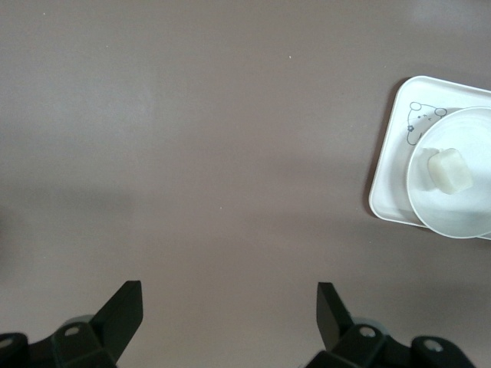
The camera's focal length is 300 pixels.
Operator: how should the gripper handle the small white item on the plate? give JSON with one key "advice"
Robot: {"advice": "Grip it gently from the sides with low force, since it may be soft, and avoid knocking the plate rim."}
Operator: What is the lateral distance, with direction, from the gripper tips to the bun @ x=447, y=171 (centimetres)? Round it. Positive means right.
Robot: +31
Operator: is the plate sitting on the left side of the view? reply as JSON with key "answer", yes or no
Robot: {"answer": "no"}
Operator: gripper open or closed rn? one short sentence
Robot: The gripper is open.
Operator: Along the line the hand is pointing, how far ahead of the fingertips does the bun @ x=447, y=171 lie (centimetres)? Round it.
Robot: 29
